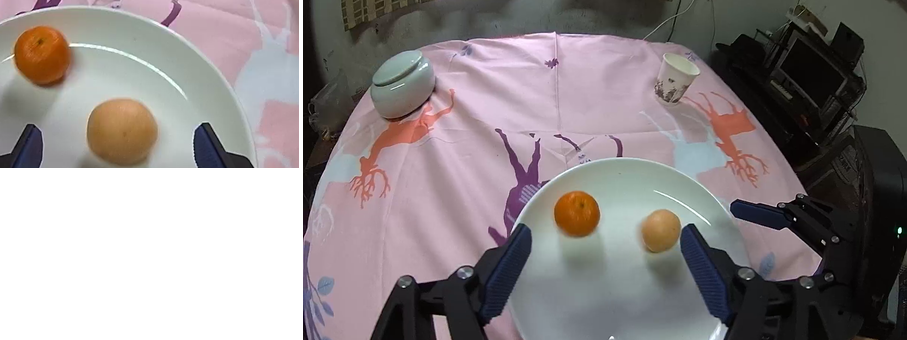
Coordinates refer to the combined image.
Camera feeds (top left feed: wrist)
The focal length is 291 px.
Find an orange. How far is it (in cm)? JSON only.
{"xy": [43, 54], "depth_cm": 20.9}
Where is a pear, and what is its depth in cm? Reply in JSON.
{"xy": [122, 132], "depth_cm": 17.8}
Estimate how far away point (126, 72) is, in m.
0.230
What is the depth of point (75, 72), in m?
0.235
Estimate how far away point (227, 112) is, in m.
0.187
